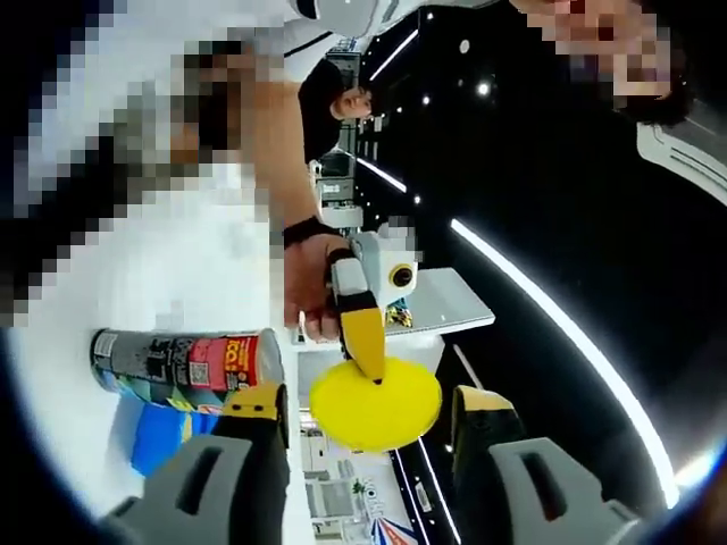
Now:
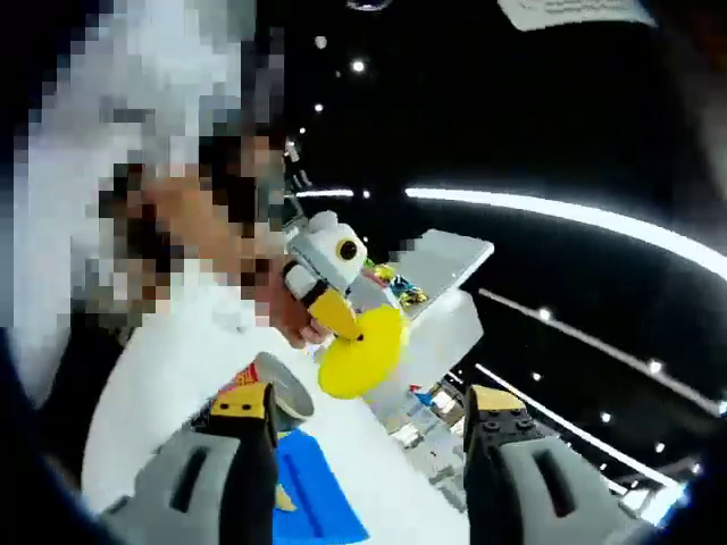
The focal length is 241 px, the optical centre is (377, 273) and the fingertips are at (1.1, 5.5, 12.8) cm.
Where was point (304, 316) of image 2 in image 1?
[314, 302]
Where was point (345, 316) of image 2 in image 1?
[377, 348]
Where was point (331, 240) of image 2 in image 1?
[394, 256]
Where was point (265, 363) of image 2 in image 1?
[265, 342]
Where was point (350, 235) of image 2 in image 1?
[412, 263]
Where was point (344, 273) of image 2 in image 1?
[386, 294]
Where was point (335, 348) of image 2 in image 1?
[343, 370]
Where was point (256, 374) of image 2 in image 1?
[255, 352]
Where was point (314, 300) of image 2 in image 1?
[353, 309]
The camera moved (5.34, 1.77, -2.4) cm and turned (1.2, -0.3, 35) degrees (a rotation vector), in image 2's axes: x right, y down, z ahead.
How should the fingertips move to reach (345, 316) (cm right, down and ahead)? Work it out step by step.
Same point in image 1: (377, 348)
Lens distortion: small
With the camera's turn undone = (377, 348) rotated by (-1.2, 0.3, -35) degrees = (423, 339)
Parallax in x = 423 - 345 = 78 px
Pixels from centre = 423 - 377 = 46 px
Depth = (focal length · move right - pixels from centre · move ahead) / parallax = (241 · 5.34 - 46 · (-2.4)) / 78 = (1286.94 - (-110.4)) / 78 = 1397.34 / 78 = 17.9 cm
Right of the camera = (x - centre x) · depth / focal length = (345 - 377) · 17.9 / 241 = -2.4 cm
Down from the camera = (y - centre y) · depth / focal length = (316 - 273) · 17.9 / 241 = 3.2 cm
From the fingertips = (right, down, depth) - fingertips = (-2.4, 3.2, 17.9) - (1.1, 5.5, 12.8) = (-3.5, -2.3, 5.1) cm
Would the fingertips close on that exact spot? no
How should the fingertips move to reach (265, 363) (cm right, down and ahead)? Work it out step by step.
Same point in image 1: (265, 342)
Lens distortion: too large to triangulate
Depth ≈ 16.4 cm
Right of the camera ≈ -8.8 cm
Down from the camera ≈ 7.1 cm
From the fingertips = (right, down, depth) - fingertips = (-8.8, 7.1, 16.4) - (1.1, 5.5, 12.8) = (-9.9, 1.6, 3.6) cm
Would the fingertips close on that exact spot? no
